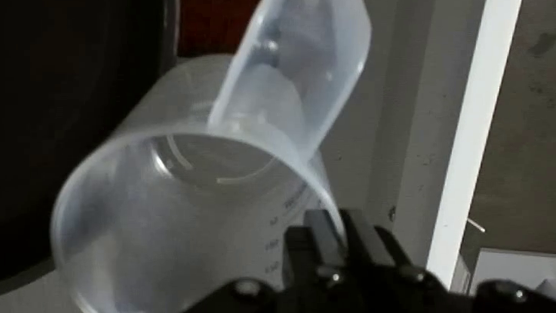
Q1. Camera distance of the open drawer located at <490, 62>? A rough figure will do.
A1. 31 cm.

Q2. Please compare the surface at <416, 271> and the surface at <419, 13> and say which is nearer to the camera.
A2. The surface at <416, 271>.

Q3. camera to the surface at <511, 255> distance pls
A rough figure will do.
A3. 135 cm.

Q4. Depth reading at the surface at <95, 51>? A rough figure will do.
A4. 26 cm.

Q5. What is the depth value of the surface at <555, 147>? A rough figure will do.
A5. 131 cm.

